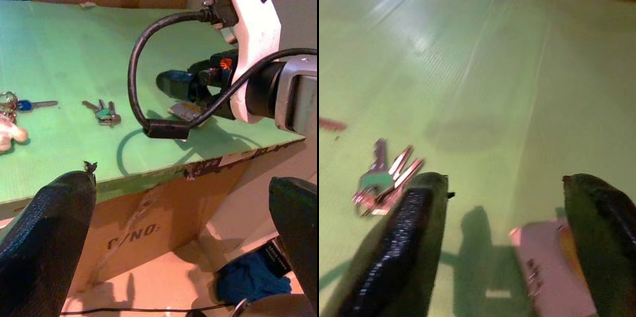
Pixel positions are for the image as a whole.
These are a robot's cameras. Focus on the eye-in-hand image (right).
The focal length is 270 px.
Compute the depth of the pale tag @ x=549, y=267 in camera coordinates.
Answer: Around 14cm
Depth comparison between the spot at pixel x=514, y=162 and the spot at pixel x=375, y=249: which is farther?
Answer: The spot at pixel x=514, y=162
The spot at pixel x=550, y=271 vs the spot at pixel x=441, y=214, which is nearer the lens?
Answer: The spot at pixel x=441, y=214
